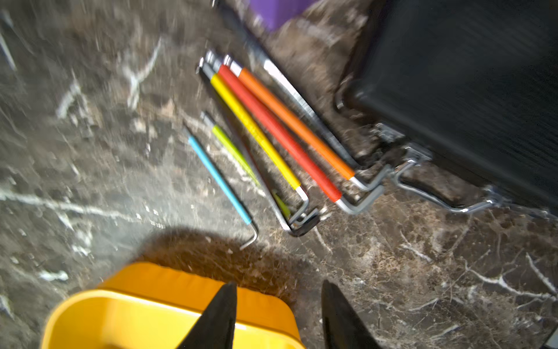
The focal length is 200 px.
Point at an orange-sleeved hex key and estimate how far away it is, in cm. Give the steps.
Pixel: (250, 81)
Opposite edges: (223, 61), (373, 189)
Apparent size = sqrt((373 - 223)^2 + (189 - 61)^2) = 197 px
Actual size: about 20.9 cm
Distance = focal length * actual size / apparent size = 200 * 20.9 / 197 = 21.2 cm
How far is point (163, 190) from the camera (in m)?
0.22
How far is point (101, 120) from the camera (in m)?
0.21
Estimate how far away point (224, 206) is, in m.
0.23
